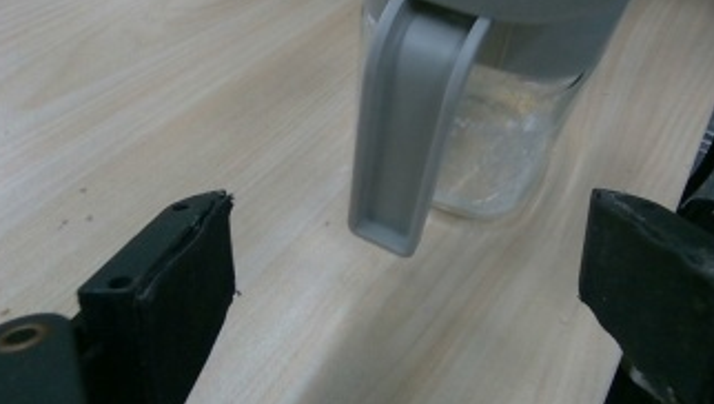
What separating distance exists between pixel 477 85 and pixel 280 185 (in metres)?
0.089

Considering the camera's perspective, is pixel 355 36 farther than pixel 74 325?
Yes

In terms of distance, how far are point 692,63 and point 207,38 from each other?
260 millimetres

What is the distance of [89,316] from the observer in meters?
0.067

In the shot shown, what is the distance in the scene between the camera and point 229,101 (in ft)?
0.709

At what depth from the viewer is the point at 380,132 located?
0.395ft

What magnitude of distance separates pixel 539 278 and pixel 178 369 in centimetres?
13.0

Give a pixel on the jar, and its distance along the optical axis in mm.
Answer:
(500, 149), 152 mm

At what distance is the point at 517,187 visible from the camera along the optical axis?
170mm

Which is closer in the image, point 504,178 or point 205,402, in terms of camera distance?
point 205,402

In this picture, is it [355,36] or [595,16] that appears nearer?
[595,16]

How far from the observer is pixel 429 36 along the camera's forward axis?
0.106 m

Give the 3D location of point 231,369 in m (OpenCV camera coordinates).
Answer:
(-0.037, 0.050, 0.147)

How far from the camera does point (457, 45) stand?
10.5cm

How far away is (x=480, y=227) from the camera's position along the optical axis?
181 mm

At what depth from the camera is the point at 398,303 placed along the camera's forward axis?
0.531 feet

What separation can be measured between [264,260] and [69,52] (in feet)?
0.502

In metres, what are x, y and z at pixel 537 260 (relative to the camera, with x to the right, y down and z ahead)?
(0.065, 0.021, 0.172)
